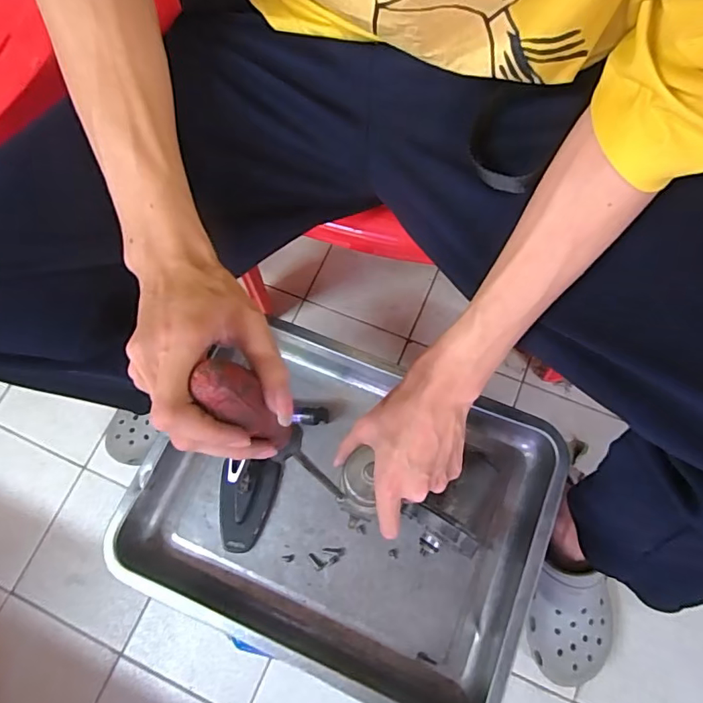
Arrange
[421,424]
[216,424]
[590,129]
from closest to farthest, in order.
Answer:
1. [216,424]
2. [590,129]
3. [421,424]

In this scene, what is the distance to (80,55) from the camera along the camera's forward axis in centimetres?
32.0

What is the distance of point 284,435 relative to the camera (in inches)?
12.40

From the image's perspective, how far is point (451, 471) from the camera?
0.391 m

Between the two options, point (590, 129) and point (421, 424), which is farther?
point (421, 424)

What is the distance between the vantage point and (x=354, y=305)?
0.882m

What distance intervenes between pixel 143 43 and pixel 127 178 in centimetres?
9.1

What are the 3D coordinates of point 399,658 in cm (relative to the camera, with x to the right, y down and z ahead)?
(4.6, 29.1, 46.4)

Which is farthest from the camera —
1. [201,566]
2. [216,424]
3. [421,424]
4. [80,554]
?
[80,554]

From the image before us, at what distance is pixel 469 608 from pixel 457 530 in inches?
3.69

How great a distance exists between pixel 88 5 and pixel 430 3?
0.212m

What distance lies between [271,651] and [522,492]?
282 millimetres

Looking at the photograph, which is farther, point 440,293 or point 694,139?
point 440,293

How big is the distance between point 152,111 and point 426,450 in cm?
30.1

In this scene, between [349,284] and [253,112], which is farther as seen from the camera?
[349,284]

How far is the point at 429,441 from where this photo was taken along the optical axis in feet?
1.241

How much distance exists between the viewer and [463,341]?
357mm

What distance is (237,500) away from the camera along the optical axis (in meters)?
0.512

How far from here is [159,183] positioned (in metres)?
0.319

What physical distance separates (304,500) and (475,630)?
8.26 inches

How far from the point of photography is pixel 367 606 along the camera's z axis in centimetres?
48.3

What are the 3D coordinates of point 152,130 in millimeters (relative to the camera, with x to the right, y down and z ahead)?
(-126, -141, 323)

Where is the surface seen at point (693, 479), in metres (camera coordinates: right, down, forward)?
(0.205, 0.077, 0.282)
